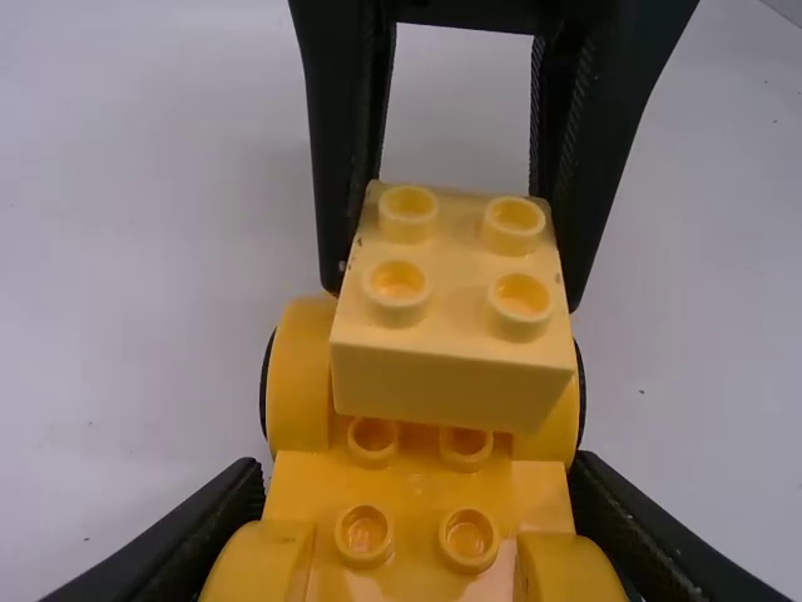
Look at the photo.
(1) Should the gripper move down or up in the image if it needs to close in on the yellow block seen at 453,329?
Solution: up
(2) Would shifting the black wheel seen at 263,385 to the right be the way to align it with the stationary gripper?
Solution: yep
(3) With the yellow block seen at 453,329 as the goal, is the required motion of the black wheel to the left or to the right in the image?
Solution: right
